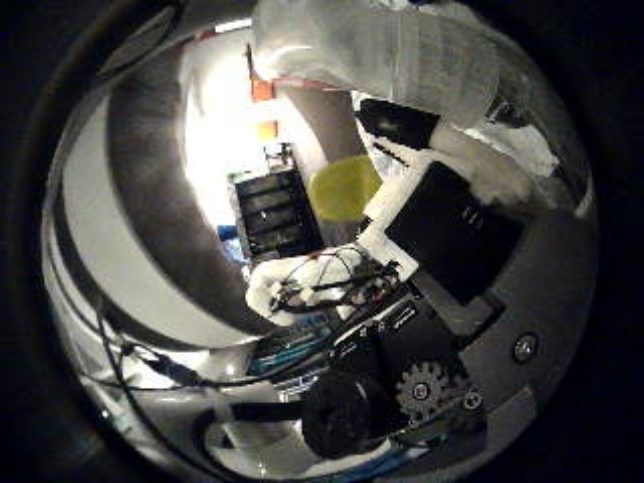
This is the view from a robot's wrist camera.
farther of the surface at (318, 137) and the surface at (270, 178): the surface at (270, 178)
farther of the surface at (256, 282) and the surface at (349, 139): the surface at (349, 139)
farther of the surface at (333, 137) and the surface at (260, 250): the surface at (260, 250)
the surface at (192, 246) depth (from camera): 1.9 meters
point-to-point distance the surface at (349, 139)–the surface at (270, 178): 2.2 meters
